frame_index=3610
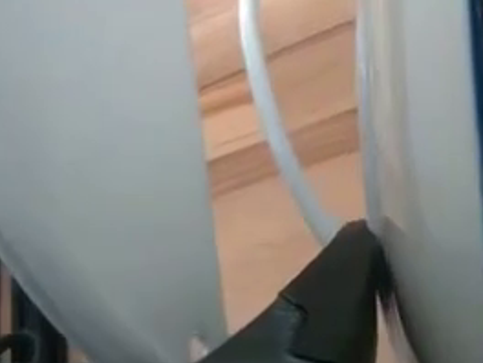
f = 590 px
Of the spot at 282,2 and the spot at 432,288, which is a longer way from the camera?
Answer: The spot at 282,2.
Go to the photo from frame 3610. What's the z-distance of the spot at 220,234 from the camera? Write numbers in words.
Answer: Thirteen inches.
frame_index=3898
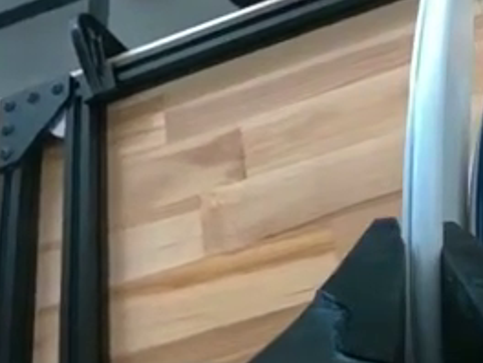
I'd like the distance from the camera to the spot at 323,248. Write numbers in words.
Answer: Fourteen inches.
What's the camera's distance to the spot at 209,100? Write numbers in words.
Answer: Seventeen inches.
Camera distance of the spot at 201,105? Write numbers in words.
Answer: Seventeen inches.
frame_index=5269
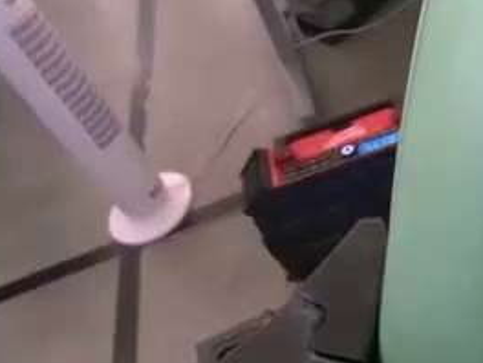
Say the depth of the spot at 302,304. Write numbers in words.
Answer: Three inches.
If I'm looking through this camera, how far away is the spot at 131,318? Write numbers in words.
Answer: Seventy-one inches.
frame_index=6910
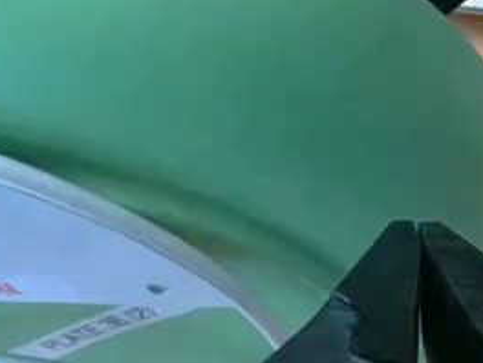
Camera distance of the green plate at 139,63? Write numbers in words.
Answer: Four inches.
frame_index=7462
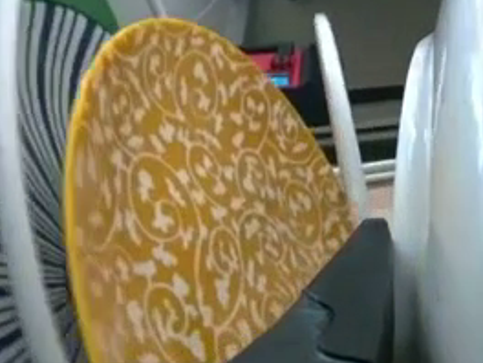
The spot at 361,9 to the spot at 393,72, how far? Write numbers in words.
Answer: Fifteen inches.
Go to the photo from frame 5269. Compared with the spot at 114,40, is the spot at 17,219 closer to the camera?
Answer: Yes.
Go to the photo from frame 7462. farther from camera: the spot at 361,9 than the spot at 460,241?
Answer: Yes.
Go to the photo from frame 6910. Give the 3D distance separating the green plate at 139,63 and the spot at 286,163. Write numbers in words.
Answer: One inch.
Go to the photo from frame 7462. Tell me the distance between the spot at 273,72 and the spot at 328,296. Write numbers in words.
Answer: Forty-eight inches.
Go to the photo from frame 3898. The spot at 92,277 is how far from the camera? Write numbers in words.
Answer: Sixteen inches.
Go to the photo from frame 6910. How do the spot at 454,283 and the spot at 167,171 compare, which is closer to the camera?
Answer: The spot at 454,283.
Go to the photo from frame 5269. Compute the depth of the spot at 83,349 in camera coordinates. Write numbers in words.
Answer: Seventy-one inches.
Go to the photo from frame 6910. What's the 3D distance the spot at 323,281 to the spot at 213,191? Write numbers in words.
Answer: One inch.
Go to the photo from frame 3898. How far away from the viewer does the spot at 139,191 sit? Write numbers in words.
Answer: Seventeen inches.
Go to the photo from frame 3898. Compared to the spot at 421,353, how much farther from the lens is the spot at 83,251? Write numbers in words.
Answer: Twelve inches.
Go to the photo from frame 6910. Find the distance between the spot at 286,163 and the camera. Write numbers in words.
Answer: Four inches.
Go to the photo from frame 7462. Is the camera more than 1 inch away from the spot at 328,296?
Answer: Yes.
